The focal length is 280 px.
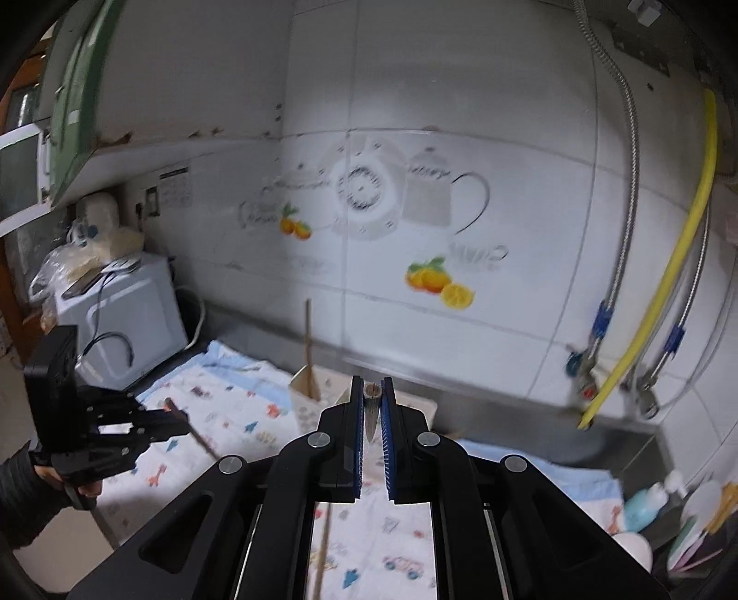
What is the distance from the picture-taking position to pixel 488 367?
40.4cm

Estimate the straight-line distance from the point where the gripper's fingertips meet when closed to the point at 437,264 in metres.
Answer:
0.281

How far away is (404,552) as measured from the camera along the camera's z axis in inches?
10.90

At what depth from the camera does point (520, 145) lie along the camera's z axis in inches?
10.26

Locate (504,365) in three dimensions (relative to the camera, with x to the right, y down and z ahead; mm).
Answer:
(207, 78, 392)

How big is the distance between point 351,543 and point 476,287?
38.9cm

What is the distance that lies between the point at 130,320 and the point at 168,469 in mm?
326

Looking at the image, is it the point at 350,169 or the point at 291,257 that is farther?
the point at 291,257

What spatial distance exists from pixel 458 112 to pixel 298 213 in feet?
0.935

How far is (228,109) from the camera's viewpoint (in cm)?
26.8

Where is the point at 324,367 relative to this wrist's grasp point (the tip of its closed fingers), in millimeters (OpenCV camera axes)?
(-80, 59, 375)

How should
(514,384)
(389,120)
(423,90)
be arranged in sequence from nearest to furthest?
(423,90) → (389,120) → (514,384)

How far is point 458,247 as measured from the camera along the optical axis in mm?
351

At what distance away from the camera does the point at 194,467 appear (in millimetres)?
358

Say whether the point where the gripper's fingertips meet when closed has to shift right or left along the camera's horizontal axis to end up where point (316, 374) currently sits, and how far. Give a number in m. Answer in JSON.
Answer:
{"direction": "left", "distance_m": 0.077}

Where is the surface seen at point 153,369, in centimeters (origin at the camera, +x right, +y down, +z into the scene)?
(-53.4, 13.8, 55.0)

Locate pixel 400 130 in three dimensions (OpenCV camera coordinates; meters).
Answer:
(0.042, -0.238, 0.312)

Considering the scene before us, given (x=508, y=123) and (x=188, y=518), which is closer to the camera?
(x=188, y=518)

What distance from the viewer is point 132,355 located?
47.0cm

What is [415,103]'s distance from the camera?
0.941 feet

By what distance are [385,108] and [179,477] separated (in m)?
0.635

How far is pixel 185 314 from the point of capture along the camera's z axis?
2.092 feet

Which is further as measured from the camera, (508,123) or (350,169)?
(350,169)

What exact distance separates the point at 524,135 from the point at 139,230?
3.382ft

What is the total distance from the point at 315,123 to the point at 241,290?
367 mm

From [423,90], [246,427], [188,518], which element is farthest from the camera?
[246,427]

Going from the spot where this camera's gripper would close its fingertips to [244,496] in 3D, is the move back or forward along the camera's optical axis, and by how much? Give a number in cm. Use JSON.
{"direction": "back", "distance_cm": 7.2}
